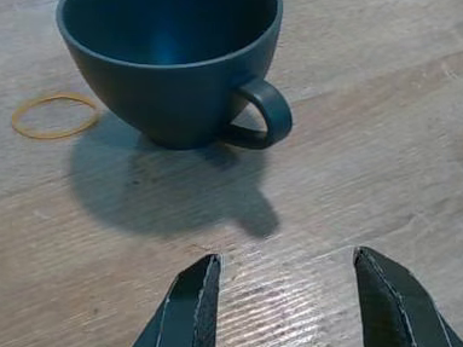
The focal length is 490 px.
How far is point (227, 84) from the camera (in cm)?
19.4
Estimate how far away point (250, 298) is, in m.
0.190
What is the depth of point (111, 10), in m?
0.234
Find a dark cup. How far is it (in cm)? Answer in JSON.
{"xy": [171, 35], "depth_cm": 25.3}
